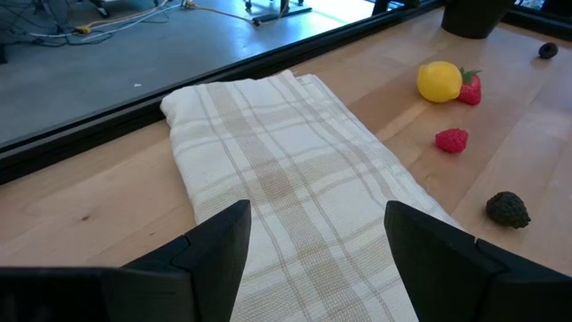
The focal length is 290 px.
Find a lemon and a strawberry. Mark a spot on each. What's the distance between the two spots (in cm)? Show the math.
Lemon: pixel (440, 80), depth ~ 32.1 cm
Strawberry: pixel (469, 97), depth ~ 33.5 cm
Offset in the image plane ~ 4.5 cm
Depth offset = 33.5 - 32.1 = 1.4 cm
Total distance = sqrt(offset in the image plane**2 + depth offset**2) = sqrt(4.5**2 + 1.4**2) = 4.7 cm
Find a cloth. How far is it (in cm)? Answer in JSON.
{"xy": [274, 148], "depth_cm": 24.1}
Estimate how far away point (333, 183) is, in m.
0.220
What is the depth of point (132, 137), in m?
0.267
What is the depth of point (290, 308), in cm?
15.7
